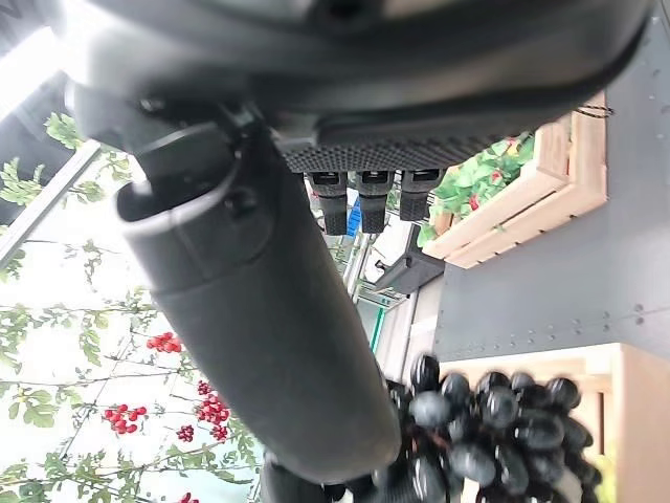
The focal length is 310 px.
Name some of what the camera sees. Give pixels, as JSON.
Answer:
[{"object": "black grapes", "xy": [493, 429]}]

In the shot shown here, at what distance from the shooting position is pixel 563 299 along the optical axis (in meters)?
0.53

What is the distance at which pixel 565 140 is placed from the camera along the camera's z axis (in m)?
0.51

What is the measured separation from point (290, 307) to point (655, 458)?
35.5 cm

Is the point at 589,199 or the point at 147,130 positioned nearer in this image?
the point at 147,130

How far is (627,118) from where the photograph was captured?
0.52m

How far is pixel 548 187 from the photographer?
0.52 metres

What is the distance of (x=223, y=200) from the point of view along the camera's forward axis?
54 millimetres

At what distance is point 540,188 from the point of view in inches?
20.64

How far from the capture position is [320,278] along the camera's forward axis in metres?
0.07

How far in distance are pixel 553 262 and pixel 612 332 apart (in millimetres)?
170

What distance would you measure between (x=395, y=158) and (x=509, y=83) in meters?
0.04

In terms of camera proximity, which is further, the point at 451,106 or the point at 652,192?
the point at 652,192

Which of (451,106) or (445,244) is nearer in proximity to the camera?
(451,106)

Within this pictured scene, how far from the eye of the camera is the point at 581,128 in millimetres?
521

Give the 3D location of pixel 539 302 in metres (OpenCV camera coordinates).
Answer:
(0.373, 0.075, 0.569)

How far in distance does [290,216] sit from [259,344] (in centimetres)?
2.7

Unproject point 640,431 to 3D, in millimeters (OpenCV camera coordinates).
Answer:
(254, 140, 254)
